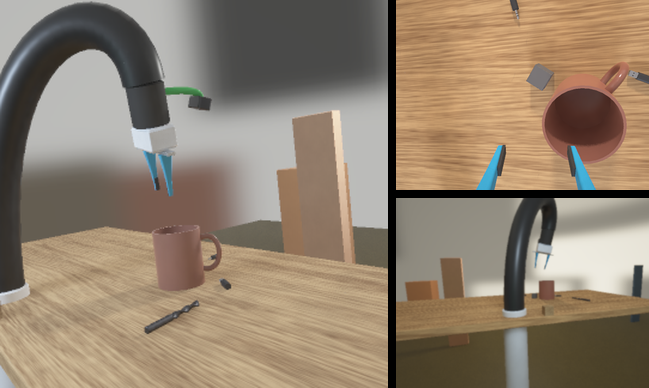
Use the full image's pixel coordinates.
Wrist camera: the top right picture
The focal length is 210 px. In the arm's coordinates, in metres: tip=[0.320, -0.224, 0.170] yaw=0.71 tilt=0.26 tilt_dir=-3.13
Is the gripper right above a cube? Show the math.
Cube: pixel (539, 76)
Where the gripper would land: (558, 99)
Offset right in the image ≈ -0.024 m
Offset up in the image ≈ 0.038 m
Image right, in the arm's axes = (cos(yaw), sin(yaw)) = (cos(0.71), sin(0.71)) = (0.758, 0.652)
Image up, in the arm's axes = (-sin(yaw), cos(yaw)) = (-0.652, 0.758)
Move = offset right × image right + offset up × image up = -0.024 × (0.758, 0.652) + 0.038 × (-0.652, 0.758) = (-0.043, 0.013) m
Target = tip + move = (0.320, -0.224) + (-0.043, 0.013) = (0.277, -0.211) m
Distance to move = √((-0.043)² + 0.013²) = 0.045 m
Lined up (within 0.02 m)? 0.045 ≥ 0.02, so no
